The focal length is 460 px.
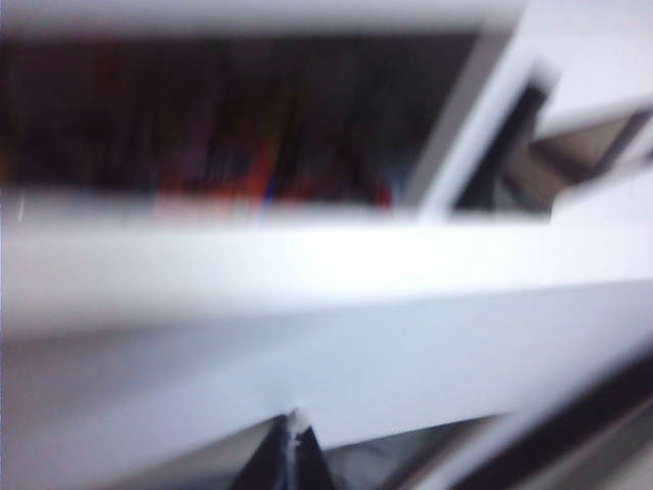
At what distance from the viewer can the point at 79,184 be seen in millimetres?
545

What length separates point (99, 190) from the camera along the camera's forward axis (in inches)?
21.54

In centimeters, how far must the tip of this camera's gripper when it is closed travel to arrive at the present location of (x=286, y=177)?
49.8

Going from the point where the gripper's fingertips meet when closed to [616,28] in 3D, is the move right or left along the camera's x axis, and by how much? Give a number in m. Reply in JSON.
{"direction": "right", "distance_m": 0.171}

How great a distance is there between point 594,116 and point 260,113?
1.237 ft

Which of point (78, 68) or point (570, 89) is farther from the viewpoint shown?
point (78, 68)

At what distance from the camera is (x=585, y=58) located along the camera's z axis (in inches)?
10.65

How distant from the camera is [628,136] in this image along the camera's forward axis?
466mm

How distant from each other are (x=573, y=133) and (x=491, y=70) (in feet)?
0.582

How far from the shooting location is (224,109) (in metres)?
0.580

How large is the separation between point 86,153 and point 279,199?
24.2cm

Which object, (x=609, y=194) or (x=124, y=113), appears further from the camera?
(x=124, y=113)

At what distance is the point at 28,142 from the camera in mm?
551

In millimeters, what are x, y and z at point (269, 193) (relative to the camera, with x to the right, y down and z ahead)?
(-78, -63, 550)

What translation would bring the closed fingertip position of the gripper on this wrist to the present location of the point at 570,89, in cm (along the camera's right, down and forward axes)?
(15.6, -13.6, 19.6)

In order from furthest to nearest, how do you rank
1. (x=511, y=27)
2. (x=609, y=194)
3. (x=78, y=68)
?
(x=78, y=68) > (x=609, y=194) > (x=511, y=27)

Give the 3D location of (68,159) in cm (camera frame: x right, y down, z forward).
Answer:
(-31.8, -10.3, 55.6)

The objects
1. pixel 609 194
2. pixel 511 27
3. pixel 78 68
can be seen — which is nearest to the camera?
pixel 511 27

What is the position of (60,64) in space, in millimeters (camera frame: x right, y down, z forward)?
(-302, -200, 512)

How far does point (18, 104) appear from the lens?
531 millimetres

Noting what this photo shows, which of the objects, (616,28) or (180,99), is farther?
(180,99)

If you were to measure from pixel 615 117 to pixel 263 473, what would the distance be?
0.429m

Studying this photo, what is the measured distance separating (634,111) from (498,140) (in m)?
0.229

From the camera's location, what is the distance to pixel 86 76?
529mm

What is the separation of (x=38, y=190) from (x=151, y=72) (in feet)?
0.610

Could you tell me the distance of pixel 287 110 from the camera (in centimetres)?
59.2
